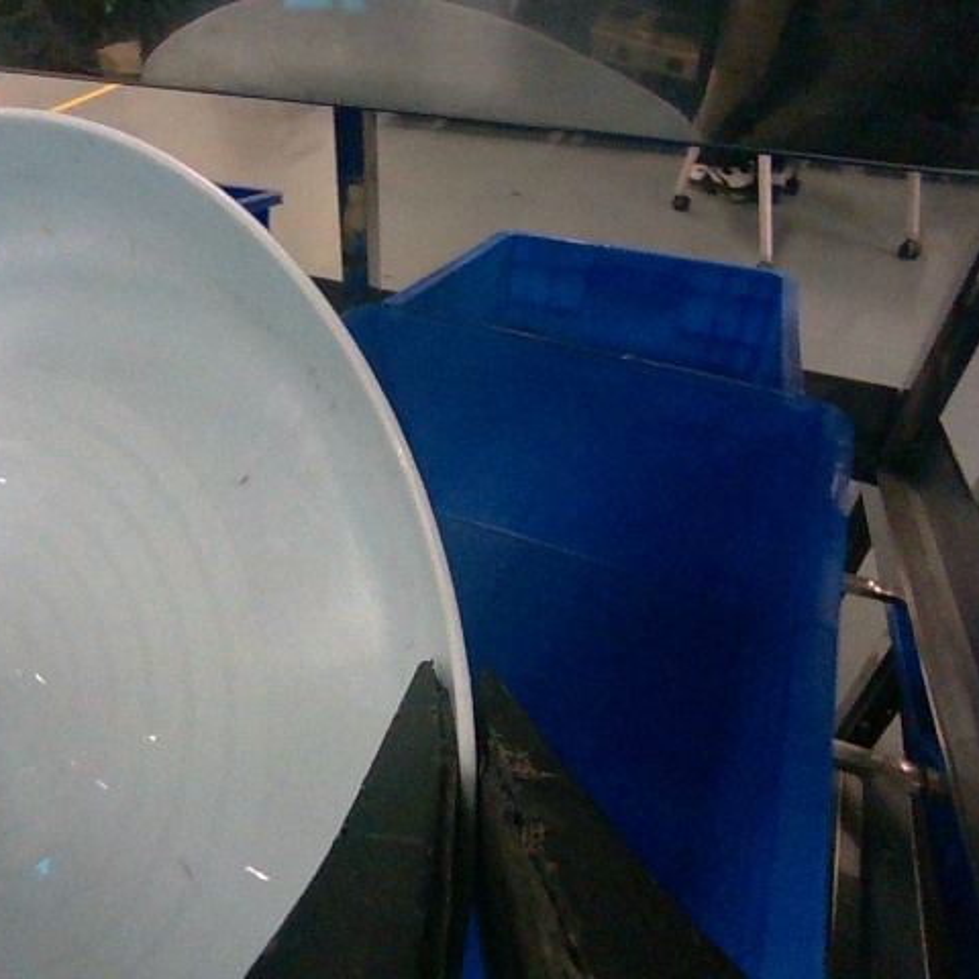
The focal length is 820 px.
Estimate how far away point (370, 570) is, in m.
0.106
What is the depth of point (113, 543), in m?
0.127
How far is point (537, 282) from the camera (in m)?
0.970
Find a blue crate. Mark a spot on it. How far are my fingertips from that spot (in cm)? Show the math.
Where the fingertips would meet: at (451, 692), depth: about 10.1 cm
Blue crate: at (694, 315), depth: about 93.2 cm
Forward = object depth - fingertip depth = 93.2 - 10.1 = 83.1 cm
Right of the fingertips: about 35.3 cm
Down from the fingertips: about -24.5 cm
Total distance = sqrt(forward^2 + right^2 + down^2) = sqrt(83.1^2 + 35.3^2 + (-24.5)^2) = 93.6 cm
